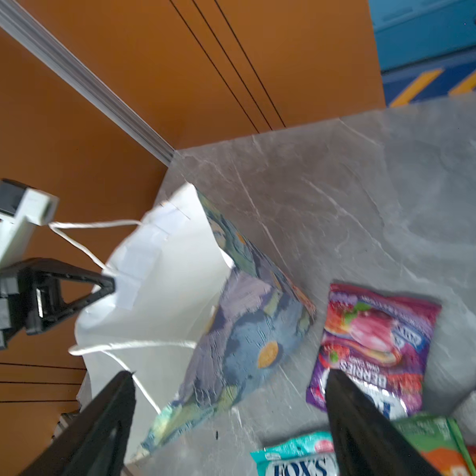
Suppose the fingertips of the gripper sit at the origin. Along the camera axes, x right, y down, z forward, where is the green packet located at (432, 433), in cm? (20.0, 13.5, 16.6)
